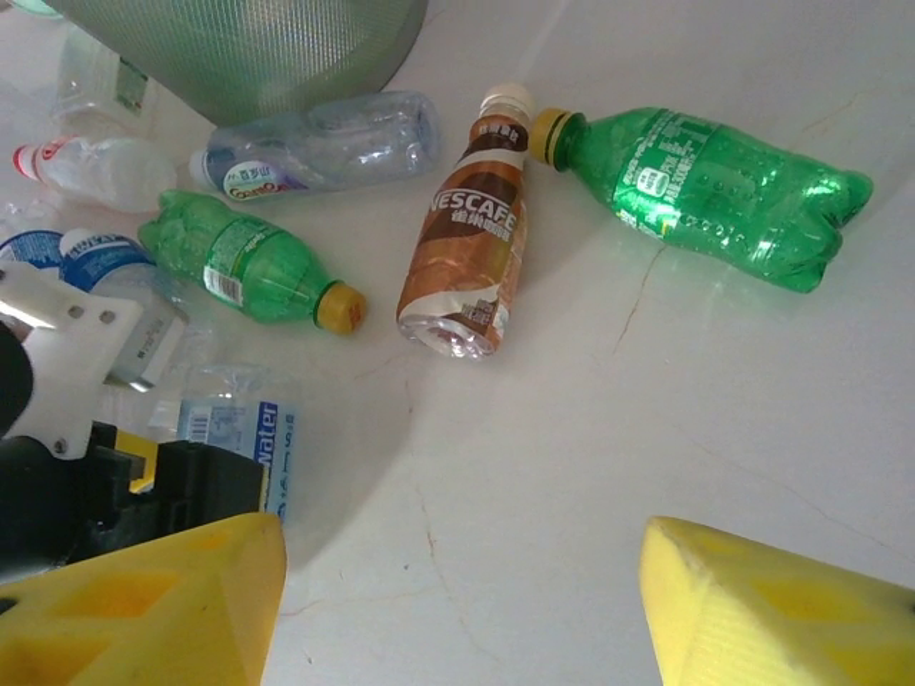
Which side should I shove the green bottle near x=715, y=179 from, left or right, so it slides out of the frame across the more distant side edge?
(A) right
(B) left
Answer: (A)
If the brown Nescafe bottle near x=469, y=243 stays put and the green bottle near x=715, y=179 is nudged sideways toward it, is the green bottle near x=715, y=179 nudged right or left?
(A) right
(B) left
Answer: (B)
